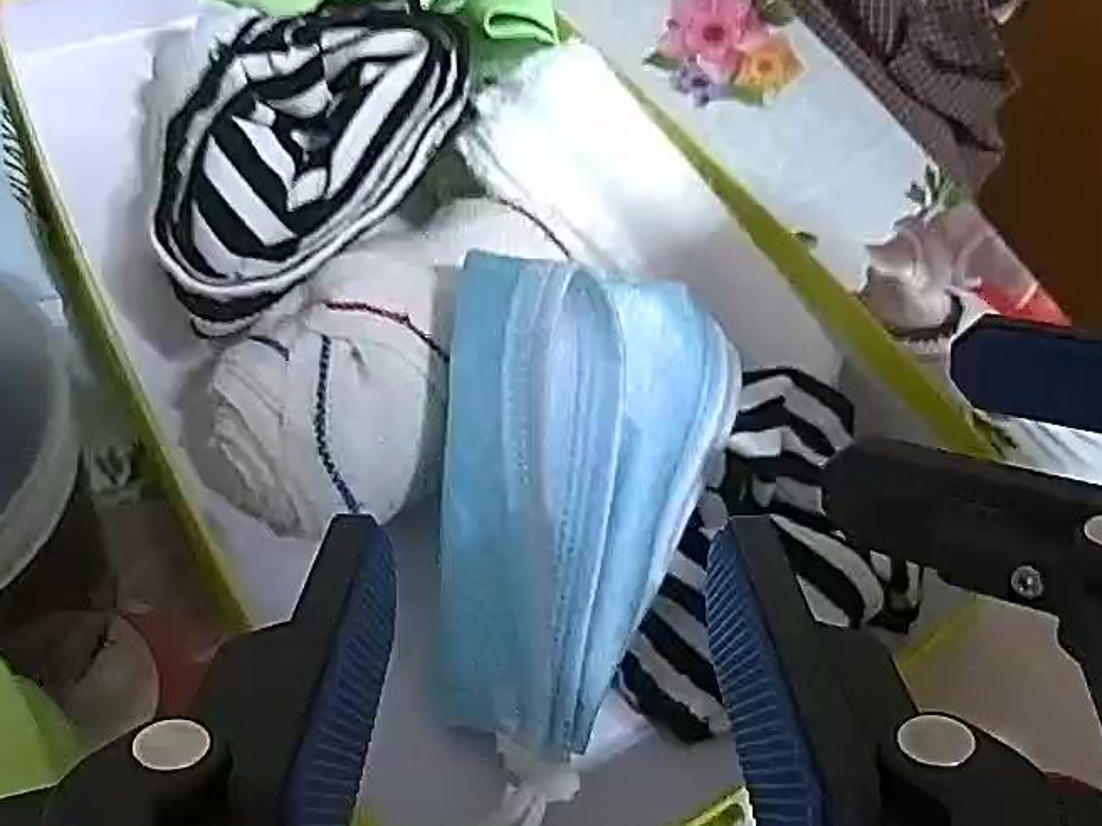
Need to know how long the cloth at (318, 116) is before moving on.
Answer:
Around 0.072 meters long.
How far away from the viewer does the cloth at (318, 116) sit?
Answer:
0.194 meters, roughly.
